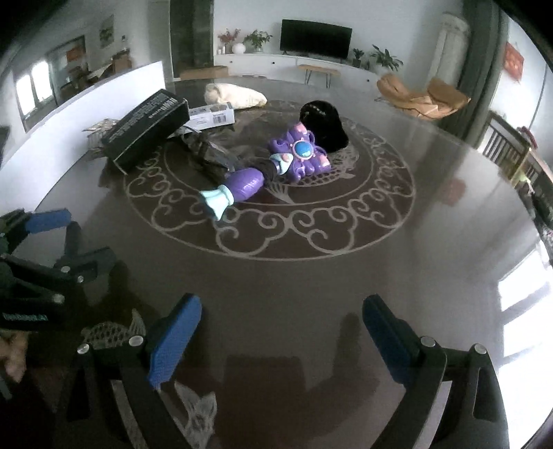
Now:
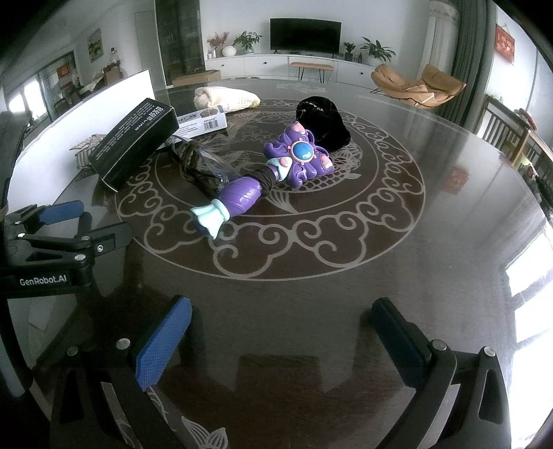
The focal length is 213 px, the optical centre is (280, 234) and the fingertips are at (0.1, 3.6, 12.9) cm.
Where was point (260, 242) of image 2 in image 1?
[259, 226]
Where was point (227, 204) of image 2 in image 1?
[232, 190]
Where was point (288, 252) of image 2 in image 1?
[284, 237]
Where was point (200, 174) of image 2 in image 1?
[208, 163]
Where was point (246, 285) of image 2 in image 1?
[244, 262]
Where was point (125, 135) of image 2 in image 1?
[139, 121]
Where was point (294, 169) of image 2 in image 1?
[294, 164]
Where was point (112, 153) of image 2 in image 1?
[125, 137]
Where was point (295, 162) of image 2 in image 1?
[295, 159]
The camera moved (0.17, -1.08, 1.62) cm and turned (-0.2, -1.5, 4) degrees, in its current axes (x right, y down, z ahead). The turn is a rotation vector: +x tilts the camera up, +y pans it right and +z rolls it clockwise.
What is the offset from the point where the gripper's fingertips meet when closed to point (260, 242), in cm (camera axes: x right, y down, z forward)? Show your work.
Match in image 1: (259, 226)
Lens distortion: too large to triangulate
Depth ≈ 14.4 cm
Right of the camera = (x - centre x) · depth / focal length = (260 - 280) · 14.4 / 213 = -1.4 cm
Down from the camera = (y - centre y) · depth / focal length = (242 - 234) · 14.4 / 213 = 0.5 cm
Offset = (right, down, depth) - fingertips = (-1.4, 0.5, 14.4) - (0.1, 3.6, 12.9) = (-1.5, -3.1, 1.5) cm
Is that point where the fingertips would close? no
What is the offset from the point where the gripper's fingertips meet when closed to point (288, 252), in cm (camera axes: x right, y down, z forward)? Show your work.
Match in image 1: (284, 237)
Lens distortion: small
Corrected for the turn = (284, 237) rotated by (0.2, 1.5, -4) degrees = (290, 236)
Shift in y = 236 - 252 = -16 px
Pixels from centre = 236 - 234 = 2 px
Depth = (focal length · move down - pixels from centre · move ahead) / shift = (213 · (-1.08) - 2 · 1.62) / (-16) = (-230.04 - 3.24) / (-16) = -233.28 / (-16) = 14.6 cm
Right of the camera = (x - centre x) · depth / focal length = (288 - 280) · 14.6 / 213 = 0.5 cm
Down from the camera = (y - centre y) · depth / focal length = (252 - 234) · 14.6 / 213 = 1.2 cm
Offset = (right, down, depth) - fingertips = (0.5, 1.2, 14.6) - (0.1, 3.6, 12.9) = (0.4, -2.4, 1.7) cm
Is that point where the fingertips would close? no
